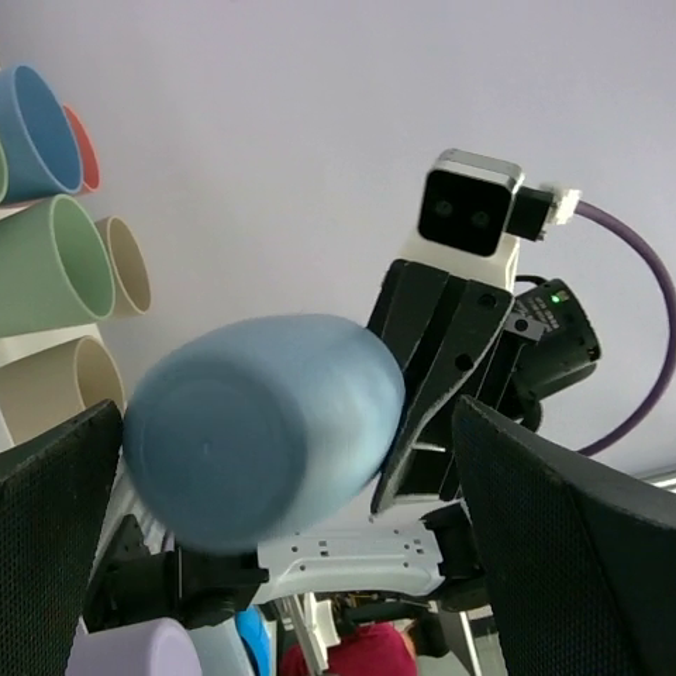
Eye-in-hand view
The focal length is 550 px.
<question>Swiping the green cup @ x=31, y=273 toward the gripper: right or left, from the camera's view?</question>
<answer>right</answer>
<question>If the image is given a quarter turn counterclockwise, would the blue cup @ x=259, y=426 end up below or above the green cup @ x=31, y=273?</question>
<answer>above</answer>
